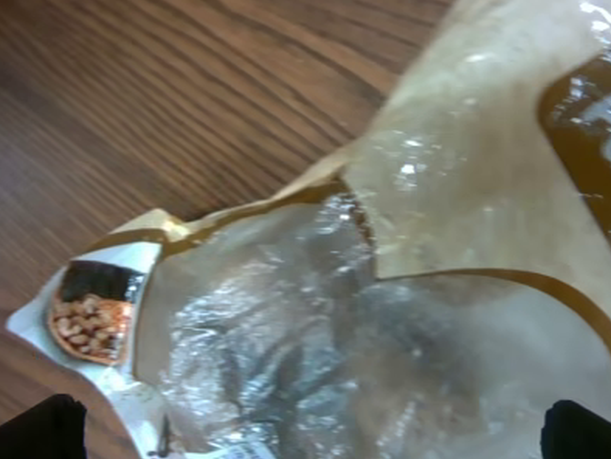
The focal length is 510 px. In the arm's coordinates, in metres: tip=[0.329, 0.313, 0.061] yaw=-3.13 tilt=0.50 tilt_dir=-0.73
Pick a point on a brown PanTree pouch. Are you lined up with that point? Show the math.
Brown PanTree pouch: at (549, 247)
Where the gripper would land: (377, 365)
Gap right in the picture ≈ 0.038 m
Gap up in the picture ≈ 0.031 m
Picture right, in the arm's axes = (cos(yaw), sin(yaw)) = (cos(-3.13), sin(-3.13)) = (-1.000, -0.012)
Picture up, in the arm's axes = (-sin(yaw), cos(yaw)) = (0.012, -1.000)
Move = gap right × picture right + gap up × picture up = 0.038 × (-1.000, -0.012) + 0.031 × (0.012, -1.000) = (-0.038, -0.031) m
Goal = tip + move = (0.329, 0.313) + (-0.038, -0.031) = (0.291, 0.282) m
Length of the move = √((-0.038)² + (-0.031)²) = 0.049 m
Lined up (within 0.02 m)? 0.049 ≥ 0.02, so no
